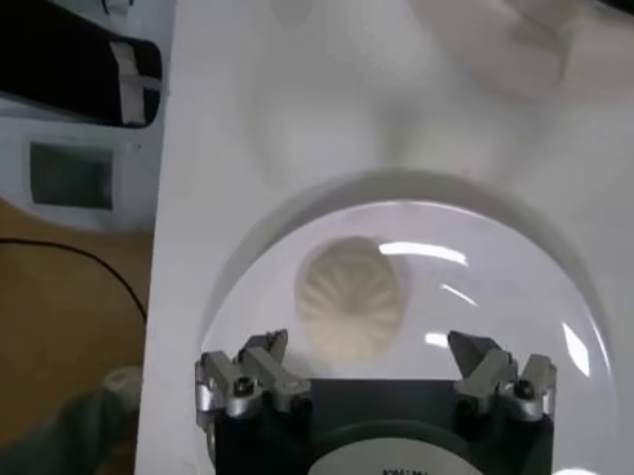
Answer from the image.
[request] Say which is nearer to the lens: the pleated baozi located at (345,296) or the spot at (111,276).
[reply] The pleated baozi located at (345,296).
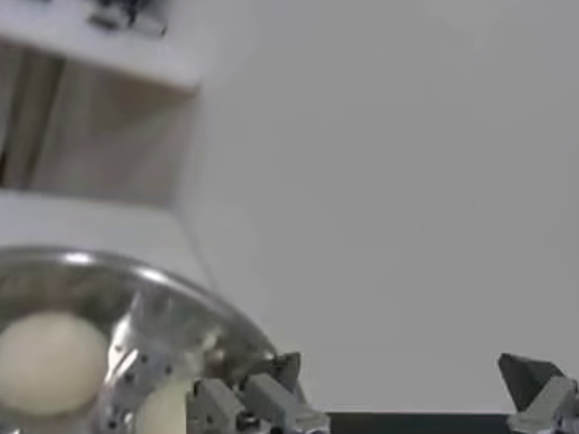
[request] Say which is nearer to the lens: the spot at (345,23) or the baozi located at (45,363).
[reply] The baozi located at (45,363).
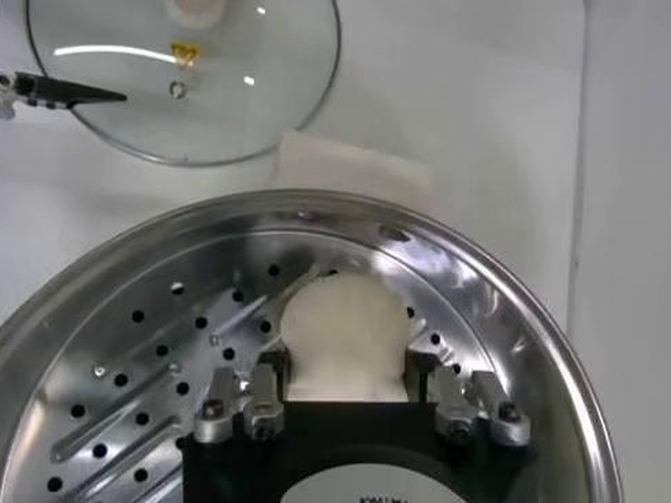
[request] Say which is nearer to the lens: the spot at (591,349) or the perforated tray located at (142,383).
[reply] The perforated tray located at (142,383).
